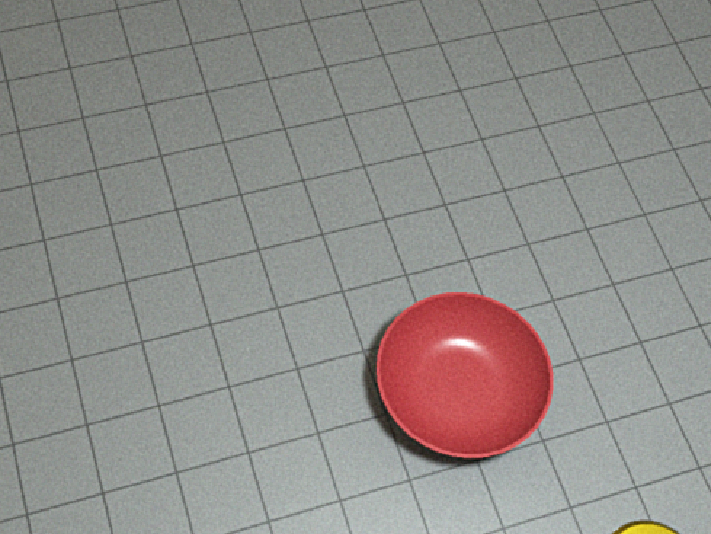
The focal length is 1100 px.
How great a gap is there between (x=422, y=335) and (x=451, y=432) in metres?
0.09

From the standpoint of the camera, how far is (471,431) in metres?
0.91

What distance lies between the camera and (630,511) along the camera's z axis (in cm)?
89.1

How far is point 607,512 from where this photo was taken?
0.89 meters

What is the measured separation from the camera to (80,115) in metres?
1.03

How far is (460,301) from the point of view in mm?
934

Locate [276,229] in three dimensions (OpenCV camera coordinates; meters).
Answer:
(-0.071, -0.034, 0.987)

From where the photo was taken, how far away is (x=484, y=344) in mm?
942

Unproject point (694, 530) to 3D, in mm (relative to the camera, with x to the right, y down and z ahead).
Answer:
(275, 214, 888)

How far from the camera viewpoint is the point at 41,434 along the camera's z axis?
879 millimetres

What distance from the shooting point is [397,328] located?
916 mm

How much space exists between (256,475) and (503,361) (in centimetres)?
23.1
